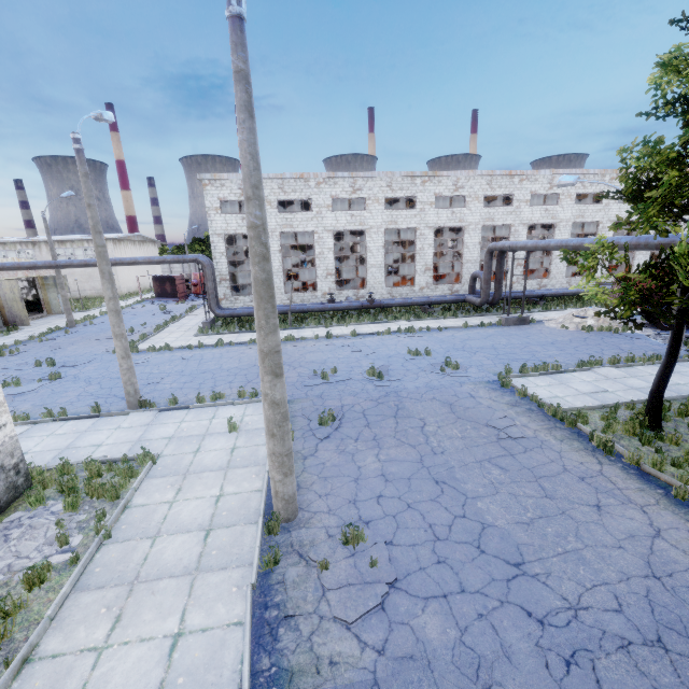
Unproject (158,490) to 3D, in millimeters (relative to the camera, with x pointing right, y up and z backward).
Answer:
(-4401, -3457, -8164)

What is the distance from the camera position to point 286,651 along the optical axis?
187 inches

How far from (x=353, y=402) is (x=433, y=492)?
16.9 ft

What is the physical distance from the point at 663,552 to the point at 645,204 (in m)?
7.20

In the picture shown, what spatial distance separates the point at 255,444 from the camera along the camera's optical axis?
997 cm

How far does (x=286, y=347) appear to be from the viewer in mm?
19938

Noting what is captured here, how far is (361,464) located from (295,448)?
200 cm

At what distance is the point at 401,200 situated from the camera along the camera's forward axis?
44.3 m

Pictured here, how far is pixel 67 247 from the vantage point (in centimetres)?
4534

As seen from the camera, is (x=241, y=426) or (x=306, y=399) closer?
(x=241, y=426)

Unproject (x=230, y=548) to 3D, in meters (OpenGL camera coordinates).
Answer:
(-2.13, -3.83, -6.47)

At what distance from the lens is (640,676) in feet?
14.2

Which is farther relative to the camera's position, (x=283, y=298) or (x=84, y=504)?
(x=283, y=298)

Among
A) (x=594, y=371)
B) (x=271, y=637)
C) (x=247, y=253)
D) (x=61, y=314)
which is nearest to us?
(x=271, y=637)

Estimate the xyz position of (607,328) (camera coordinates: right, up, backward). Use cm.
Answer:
(1541, 91, -2017)

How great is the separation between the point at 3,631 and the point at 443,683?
6.25 m

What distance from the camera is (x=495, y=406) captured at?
11.7 metres

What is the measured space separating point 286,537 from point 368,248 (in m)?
26.6

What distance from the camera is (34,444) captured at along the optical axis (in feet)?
34.3

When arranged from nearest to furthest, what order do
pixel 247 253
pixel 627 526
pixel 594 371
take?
pixel 627 526
pixel 594 371
pixel 247 253

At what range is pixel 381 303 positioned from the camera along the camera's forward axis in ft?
88.4

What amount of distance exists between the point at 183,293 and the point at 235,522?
132 ft

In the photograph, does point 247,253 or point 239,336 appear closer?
point 239,336
